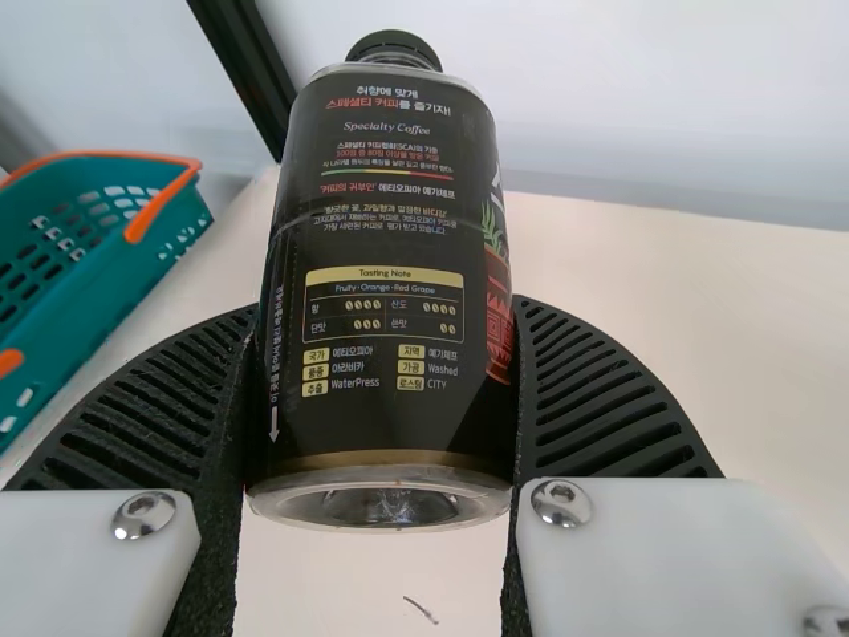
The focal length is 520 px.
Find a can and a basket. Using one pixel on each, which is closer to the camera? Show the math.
Can: at (385, 427), depth ≈ 8.8 cm
Basket: at (96, 224), depth ≈ 64.6 cm
Compare the depths: 8.8 < 64.6
Answer: can
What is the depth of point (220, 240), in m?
0.510
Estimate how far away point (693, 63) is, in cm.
34.5
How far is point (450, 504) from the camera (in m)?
0.104
